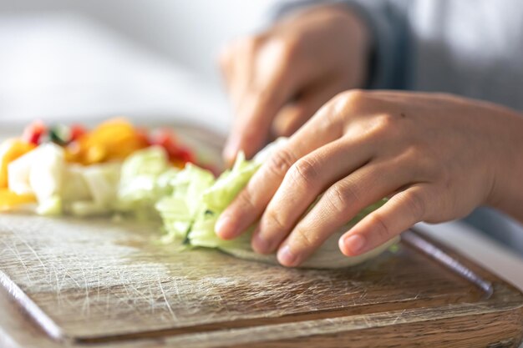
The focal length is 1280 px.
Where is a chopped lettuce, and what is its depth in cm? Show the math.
Location: (211, 200)
Endpoints: (161, 215), (383, 200)
Size in pixels = √((383 − 161)² + (215 − 200)²) = 223 px
Real size ≈ 12.5 cm
Depth = focal length × real size ÷ size in pixels = 1280 × 12.5 ÷ 223 = 71.7 cm
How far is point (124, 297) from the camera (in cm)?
63.3
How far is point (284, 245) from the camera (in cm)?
68.3
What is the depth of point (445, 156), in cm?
68.6
